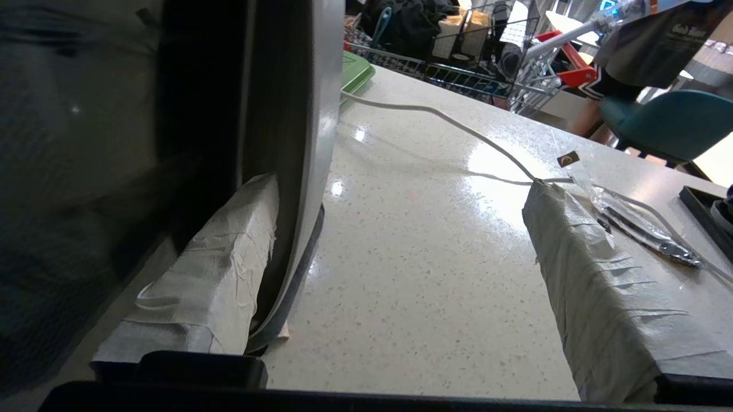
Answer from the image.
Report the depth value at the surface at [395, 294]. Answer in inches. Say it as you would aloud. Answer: twelve inches
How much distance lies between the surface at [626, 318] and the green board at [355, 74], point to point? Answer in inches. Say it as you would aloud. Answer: twenty-two inches
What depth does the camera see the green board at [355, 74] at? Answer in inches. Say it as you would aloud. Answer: twenty-two inches
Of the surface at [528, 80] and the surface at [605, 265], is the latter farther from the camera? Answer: no
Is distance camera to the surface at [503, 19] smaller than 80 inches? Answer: yes
